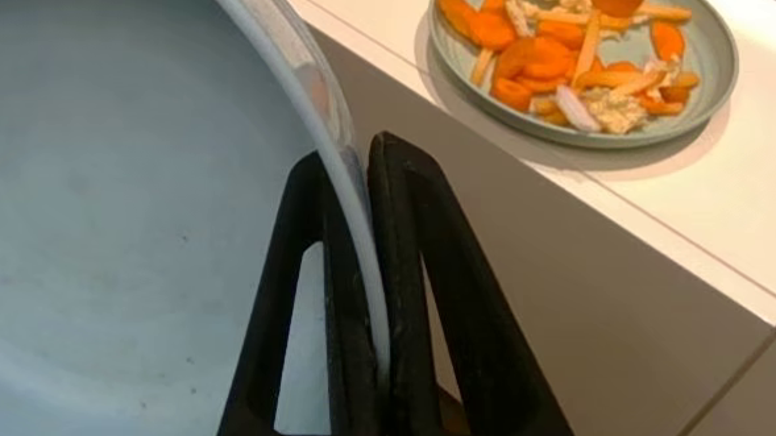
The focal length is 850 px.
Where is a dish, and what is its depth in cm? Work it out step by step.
Position in the image: (639, 103)
Endpoints: (433, 5), (732, 85)
Size in the image = √((732 − 433)² + (85 − 5)²) = 310 px
True size ≈ 19.4 cm
Distance = focal length × true size ÷ size in the image = 850 × 19.4 ÷ 310 = 53.2 cm
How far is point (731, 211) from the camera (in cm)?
48.8
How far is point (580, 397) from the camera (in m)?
0.601
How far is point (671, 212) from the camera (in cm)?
48.5
